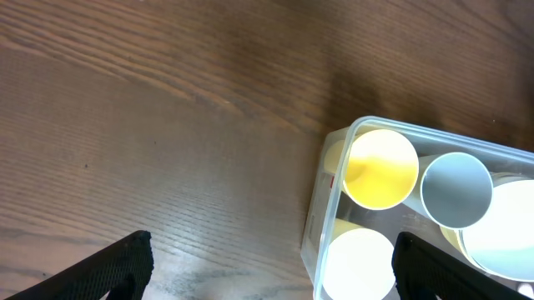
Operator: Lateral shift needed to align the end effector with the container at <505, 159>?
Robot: Right by 0.239 m.
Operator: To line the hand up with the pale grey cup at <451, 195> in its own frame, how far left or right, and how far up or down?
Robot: Right by 0.201 m; down by 0.102 m.
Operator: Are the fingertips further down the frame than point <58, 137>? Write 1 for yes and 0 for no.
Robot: 1.
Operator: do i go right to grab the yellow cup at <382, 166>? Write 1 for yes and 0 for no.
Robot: 1
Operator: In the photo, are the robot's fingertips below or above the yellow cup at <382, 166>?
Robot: Below.
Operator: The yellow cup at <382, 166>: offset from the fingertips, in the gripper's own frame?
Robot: Right by 0.127 m; down by 0.077 m; forward by 0.194 m.
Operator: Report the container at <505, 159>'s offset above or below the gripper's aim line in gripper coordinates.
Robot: Down by 0.056 m.
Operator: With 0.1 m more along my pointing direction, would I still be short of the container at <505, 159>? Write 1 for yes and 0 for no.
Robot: 1
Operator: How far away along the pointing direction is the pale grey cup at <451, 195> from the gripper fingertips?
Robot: 0.173 m.
